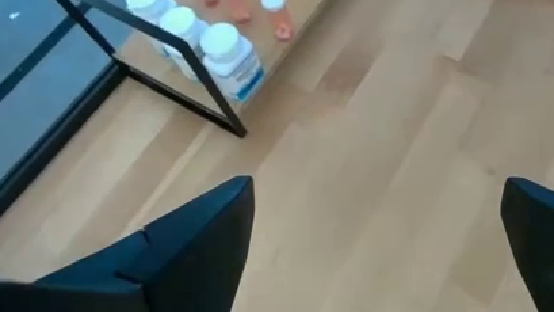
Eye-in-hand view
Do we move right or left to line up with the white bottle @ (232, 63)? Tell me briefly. My answer: left.
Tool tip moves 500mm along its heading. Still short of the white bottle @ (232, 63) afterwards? No.
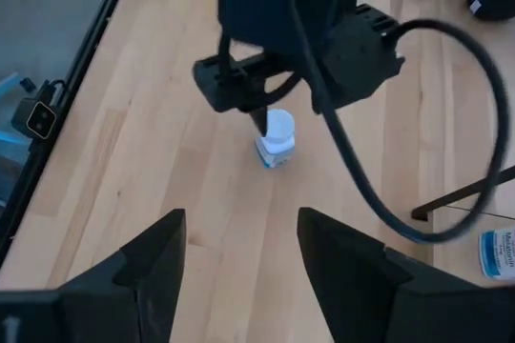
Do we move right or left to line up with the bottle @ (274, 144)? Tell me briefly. My answer: right.
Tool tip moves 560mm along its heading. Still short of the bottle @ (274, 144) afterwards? No.
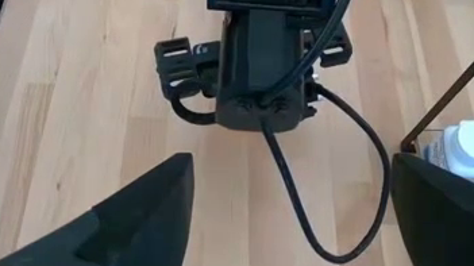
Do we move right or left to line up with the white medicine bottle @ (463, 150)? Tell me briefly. My answer: right.
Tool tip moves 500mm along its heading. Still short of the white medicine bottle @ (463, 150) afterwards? No.
